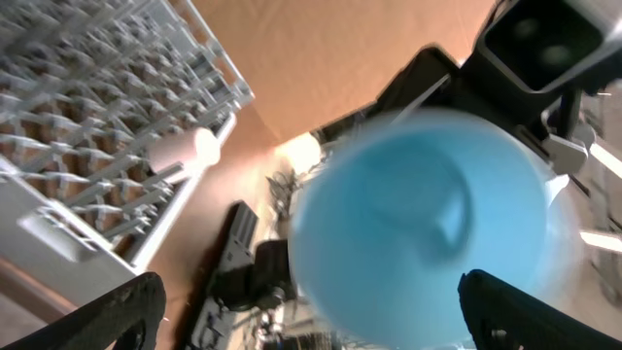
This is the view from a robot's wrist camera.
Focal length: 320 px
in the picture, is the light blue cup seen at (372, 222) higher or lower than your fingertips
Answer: Higher.
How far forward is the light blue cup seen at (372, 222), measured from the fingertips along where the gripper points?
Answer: 0.047 metres.
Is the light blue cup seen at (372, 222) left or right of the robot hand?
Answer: Right.
